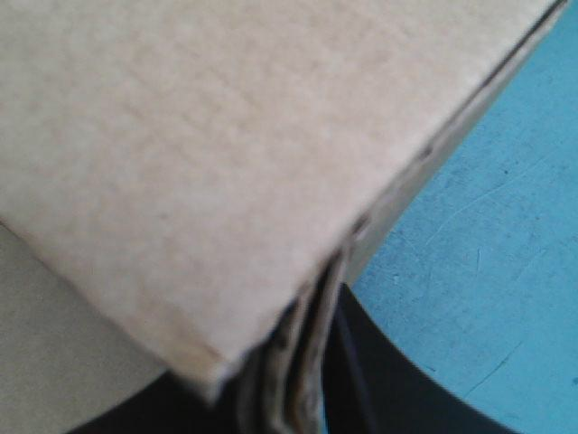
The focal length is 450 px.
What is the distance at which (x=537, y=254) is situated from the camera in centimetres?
25.3

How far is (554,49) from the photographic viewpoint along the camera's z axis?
29.2 centimetres

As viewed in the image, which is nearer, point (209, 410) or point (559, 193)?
point (209, 410)

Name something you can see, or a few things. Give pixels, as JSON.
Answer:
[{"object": "box", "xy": [181, 163]}]

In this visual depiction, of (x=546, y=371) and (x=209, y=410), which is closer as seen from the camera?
(x=209, y=410)

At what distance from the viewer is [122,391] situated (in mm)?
228

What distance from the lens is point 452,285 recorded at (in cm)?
24.8

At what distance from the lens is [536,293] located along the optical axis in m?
0.246

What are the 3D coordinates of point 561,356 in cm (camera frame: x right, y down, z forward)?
(14.4, 8.4, 23.6)

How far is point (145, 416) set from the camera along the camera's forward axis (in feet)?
0.203

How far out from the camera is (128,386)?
0.229 meters

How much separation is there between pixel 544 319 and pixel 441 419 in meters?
0.217

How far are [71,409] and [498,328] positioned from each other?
0.735 ft

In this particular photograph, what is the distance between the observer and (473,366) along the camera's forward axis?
235 mm

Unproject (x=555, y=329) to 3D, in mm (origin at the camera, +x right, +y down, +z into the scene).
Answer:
(143, 71, 240)

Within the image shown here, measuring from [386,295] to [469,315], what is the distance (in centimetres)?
4.5

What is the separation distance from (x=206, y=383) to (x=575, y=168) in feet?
0.895
